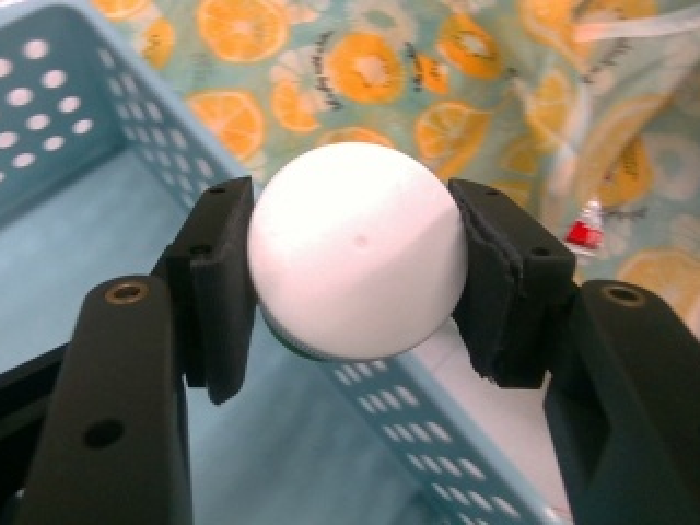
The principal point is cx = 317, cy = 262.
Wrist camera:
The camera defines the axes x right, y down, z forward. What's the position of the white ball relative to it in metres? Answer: (0.006, -0.004, 0.076)
